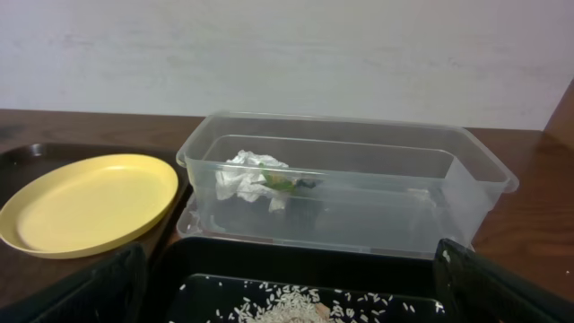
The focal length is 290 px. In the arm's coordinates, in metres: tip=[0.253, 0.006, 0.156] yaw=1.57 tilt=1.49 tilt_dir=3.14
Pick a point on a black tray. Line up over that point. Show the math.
Black tray: at (30, 273)
Where the gripper would land: below the image
Gap right in the image ≈ -0.237 m
Gap up in the image ≈ 0.119 m
Image right, in the arm's axes = (cos(yaw), sin(yaw)) = (cos(1.57), sin(1.57)) = (0.001, 1.000)
Image up, in the arm's axes = (-sin(yaw), cos(yaw)) = (-1.000, 0.001)
Move = gap right · image right + gap up · image up = -0.237 · (0.001, 1.000) + 0.119 · (-1.000, 0.001) = (-0.119, -0.237) m
Goal = tip + move = (0.253, 0.006) + (-0.119, -0.237) = (0.134, -0.231) m
Length of the move = √((-0.119)² + (-0.237)²) = 0.265 m
Already lined up (within 0.02 m)? 0.265 ≥ 0.02, so no
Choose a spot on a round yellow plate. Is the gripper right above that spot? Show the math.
Round yellow plate: at (99, 201)
Where the gripper would land: below the image
Gap right in the image ≈ -0.232 m
Gap up in the image ≈ 0.226 m
Image right, in the arm's axes = (cos(yaw), sin(yaw)) = (cos(1.57), sin(1.57)) = (0.001, 1.000)
Image up, in the arm's axes = (-sin(yaw), cos(yaw)) = (-1.000, 0.001)
Move = gap right · image right + gap up · image up = -0.232 · (0.001, 1.000) + 0.226 · (-1.000, 0.001) = (-0.226, -0.232) m
Goal = tip + move = (0.253, 0.006) + (-0.226, -0.232) = (0.027, -0.226) m
Length of the move = √((-0.226)² + (-0.232)²) = 0.324 m
Lined up (within 0.02 m)? 0.324 ≥ 0.02, so no
